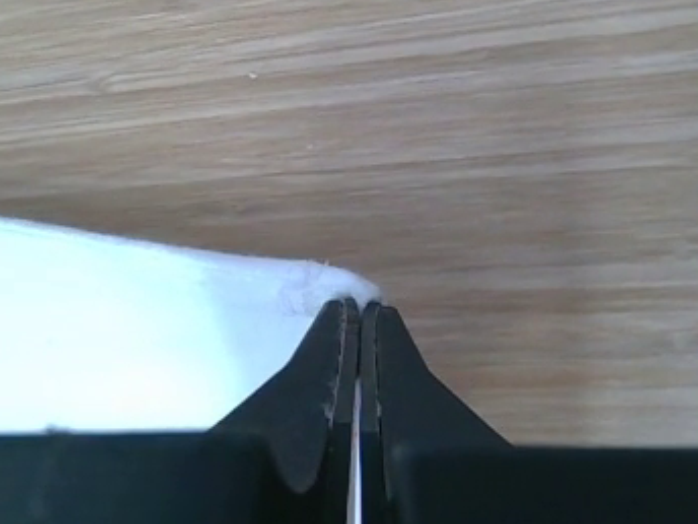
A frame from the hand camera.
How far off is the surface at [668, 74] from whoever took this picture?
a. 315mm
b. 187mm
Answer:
b. 187mm
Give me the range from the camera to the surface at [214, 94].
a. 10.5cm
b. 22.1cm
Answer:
b. 22.1cm
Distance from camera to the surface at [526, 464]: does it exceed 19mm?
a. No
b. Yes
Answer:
b. Yes
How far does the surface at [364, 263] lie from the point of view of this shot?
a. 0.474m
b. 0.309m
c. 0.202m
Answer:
c. 0.202m
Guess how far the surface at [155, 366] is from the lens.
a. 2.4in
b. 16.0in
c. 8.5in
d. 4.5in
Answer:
c. 8.5in
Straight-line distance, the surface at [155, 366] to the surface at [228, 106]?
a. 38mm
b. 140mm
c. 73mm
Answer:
c. 73mm
